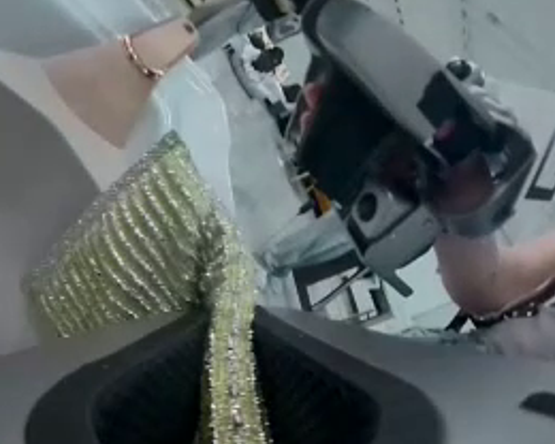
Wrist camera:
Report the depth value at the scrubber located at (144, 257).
4.5 inches from the camera.

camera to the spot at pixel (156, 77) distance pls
Looks like 6.3 inches.

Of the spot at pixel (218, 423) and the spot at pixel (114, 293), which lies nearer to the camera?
Looks like the spot at pixel (218, 423).

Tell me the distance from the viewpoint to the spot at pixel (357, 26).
Maybe 4.6 inches.

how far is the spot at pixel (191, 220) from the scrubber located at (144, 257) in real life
Just about 0.9 inches.

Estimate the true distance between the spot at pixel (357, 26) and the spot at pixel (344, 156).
Straight line: 3.0 inches.

